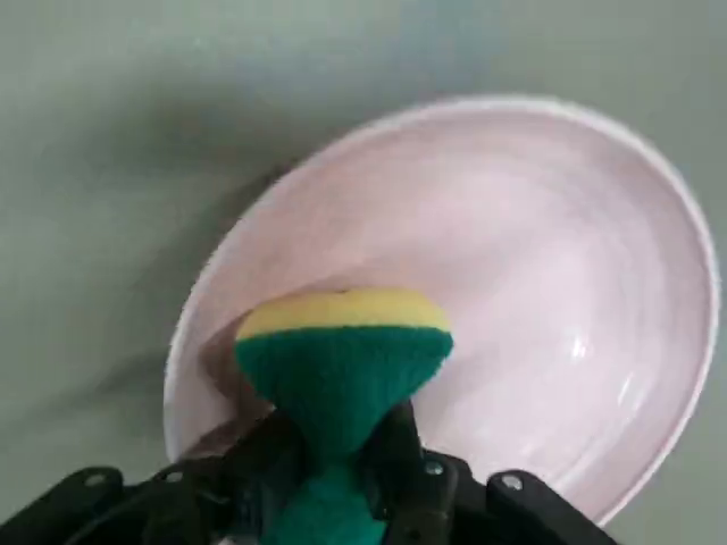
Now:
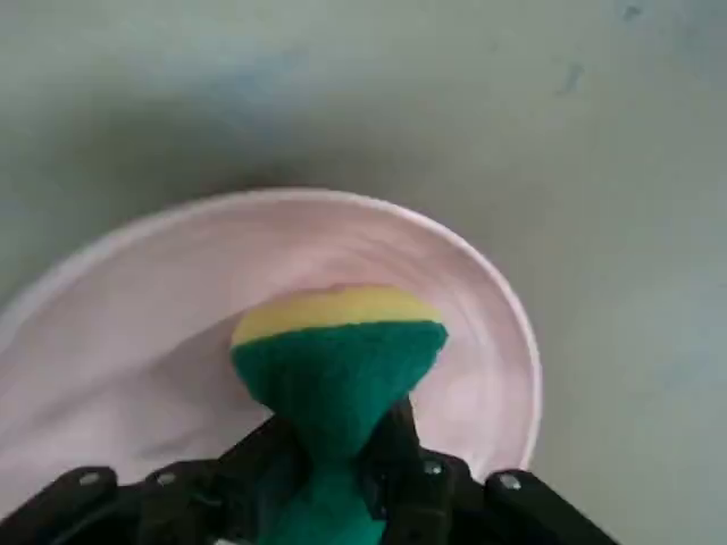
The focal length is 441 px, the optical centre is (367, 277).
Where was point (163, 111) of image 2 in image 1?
[380, 16]
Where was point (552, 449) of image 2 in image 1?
[695, 410]
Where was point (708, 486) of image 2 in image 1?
out of view
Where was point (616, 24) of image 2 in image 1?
out of view
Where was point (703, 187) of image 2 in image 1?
out of view
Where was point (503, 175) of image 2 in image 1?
[694, 103]
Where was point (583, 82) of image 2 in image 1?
out of view
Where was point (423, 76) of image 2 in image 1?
out of view
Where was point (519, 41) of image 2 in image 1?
out of view
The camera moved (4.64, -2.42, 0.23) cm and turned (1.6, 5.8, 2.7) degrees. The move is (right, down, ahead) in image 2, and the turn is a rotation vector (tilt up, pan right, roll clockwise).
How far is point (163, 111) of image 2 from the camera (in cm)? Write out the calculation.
Same point in image 1: (380, 16)
Lens distortion: small
Without the rotation = (380, 16) rotated by (-1.6, -5.8, -2.7) degrees = (324, 32)
Shift in x = 324 - 163 = 161 px
Pixels from centre = 324 - 367 = -43 px
Depth = (focal length * move right - pixels from centre * move ahead) / shift = (441 * 4.64 - (-43) * 0.23) / 161 = (2046.24 - (-9.89)) / 161 = 2056.13 / 161 = 12.8 cm
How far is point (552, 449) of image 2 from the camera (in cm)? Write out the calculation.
Same point in image 1: (695, 410)
Lens distortion: small
Without the rotation = (695, 410) rotated by (-1.6, -5.8, -2.7) degrees = (638, 400)
Shift in x = 638 - 552 = 86 px
Pixels from centre = 638 - 367 = 271 px
Depth = (focal length * move right - pixels from centre * move ahead) / shift = (441 * 4.64 - 271 * 0.23) / 86 = (2046.24 - 62.33) / 86 = 1983.91 / 86 = 23.1 cm
